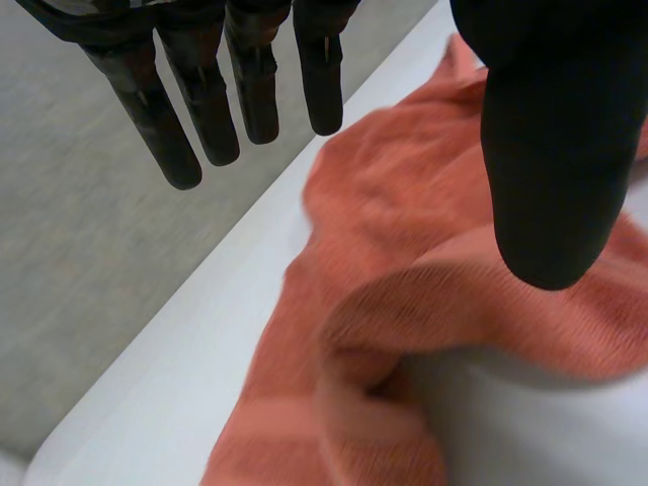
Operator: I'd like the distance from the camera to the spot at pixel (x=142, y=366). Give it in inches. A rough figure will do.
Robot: 21 in
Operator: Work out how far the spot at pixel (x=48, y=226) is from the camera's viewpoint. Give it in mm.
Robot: 580 mm
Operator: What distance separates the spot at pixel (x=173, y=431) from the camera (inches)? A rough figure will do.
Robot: 14 in
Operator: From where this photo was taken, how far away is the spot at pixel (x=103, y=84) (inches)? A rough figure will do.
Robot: 23 in
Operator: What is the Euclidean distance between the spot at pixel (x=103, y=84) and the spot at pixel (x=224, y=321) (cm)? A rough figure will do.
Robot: 42 cm
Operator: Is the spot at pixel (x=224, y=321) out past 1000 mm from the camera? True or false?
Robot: False
